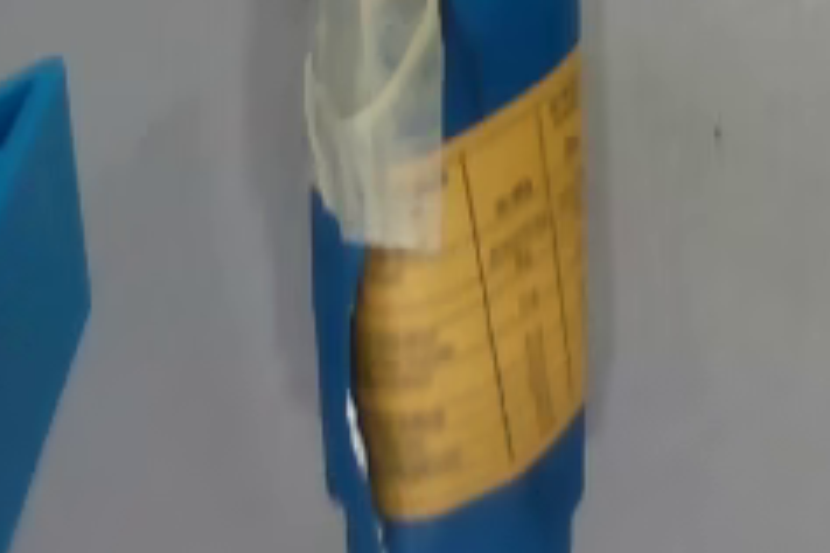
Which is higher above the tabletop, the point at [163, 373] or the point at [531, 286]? the point at [531, 286]
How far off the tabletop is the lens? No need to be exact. approx. 26 cm
